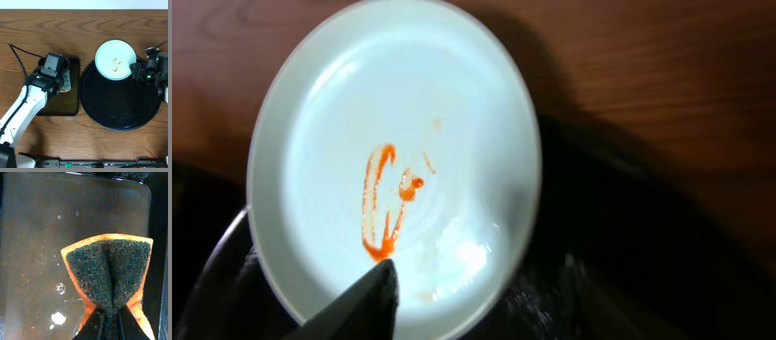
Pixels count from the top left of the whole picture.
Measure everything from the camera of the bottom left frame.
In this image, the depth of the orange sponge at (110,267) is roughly 9 cm.
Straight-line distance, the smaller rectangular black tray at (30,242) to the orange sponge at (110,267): 12 cm.
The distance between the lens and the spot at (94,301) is 8 cm.
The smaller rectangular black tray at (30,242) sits 19 cm from the camera.
